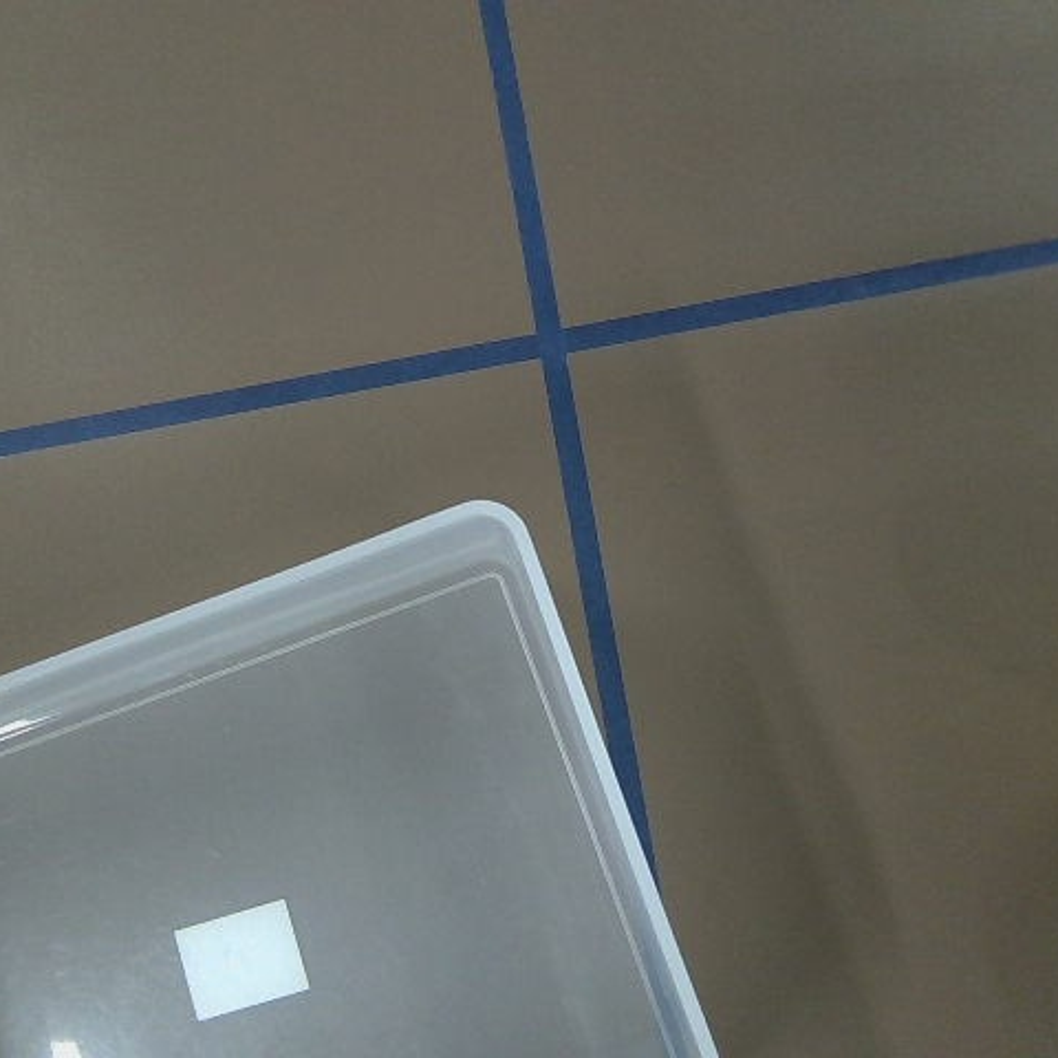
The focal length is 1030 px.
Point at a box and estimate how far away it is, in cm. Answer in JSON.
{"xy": [521, 664], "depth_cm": 38.8}
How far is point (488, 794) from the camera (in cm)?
38.5
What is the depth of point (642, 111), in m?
0.404
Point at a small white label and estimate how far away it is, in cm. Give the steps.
Pixel: (247, 962)
Edges: (186, 976), (296, 944)
Size in pixels = √((296 − 186)² + (976 − 944)²) = 115 px
Real size ≈ 4.3 cm
Depth = focal length × real size ÷ size in pixels = 1030 × 4.3 ÷ 115 = 38.5 cm
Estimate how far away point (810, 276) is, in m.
0.397
